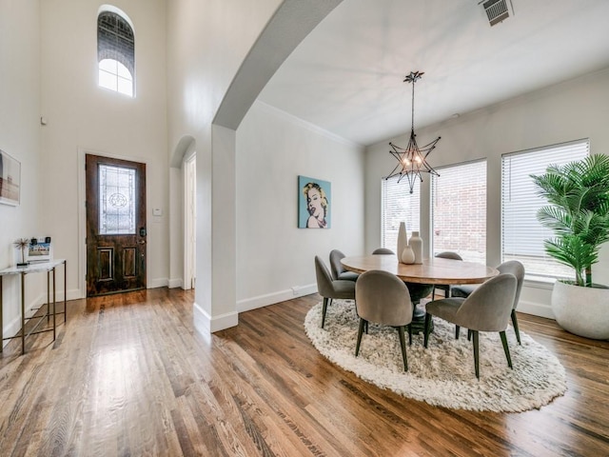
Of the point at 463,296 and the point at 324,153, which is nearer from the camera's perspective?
the point at 463,296

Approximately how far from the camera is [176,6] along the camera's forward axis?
4031mm

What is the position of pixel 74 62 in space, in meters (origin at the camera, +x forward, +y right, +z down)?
(3.76, -3.61, -2.61)

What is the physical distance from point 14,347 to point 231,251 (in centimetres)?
210

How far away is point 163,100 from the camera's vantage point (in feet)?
14.9

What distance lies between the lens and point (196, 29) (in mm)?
3203

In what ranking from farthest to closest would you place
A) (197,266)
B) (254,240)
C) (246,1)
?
(254,240) > (197,266) > (246,1)

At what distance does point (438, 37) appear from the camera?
2297 millimetres

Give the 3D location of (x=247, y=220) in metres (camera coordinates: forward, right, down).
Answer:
(3.44, -0.81, -0.12)

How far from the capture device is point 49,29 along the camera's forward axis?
3572 mm

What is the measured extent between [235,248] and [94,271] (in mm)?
2819

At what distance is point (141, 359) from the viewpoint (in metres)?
2.11

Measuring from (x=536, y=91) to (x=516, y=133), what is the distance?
54 centimetres

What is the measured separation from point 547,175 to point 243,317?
4.08 meters

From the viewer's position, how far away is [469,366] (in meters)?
1.98

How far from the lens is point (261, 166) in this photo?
3584 millimetres

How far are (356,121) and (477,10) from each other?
2188mm

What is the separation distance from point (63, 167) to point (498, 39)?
5766 mm

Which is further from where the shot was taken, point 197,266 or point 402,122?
point 402,122

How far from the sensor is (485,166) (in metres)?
3.71

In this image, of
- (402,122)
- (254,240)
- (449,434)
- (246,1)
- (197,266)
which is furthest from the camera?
(402,122)

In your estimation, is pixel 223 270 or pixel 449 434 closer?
pixel 449 434

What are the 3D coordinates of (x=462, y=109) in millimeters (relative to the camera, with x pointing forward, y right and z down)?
(3734, 2476, -1852)
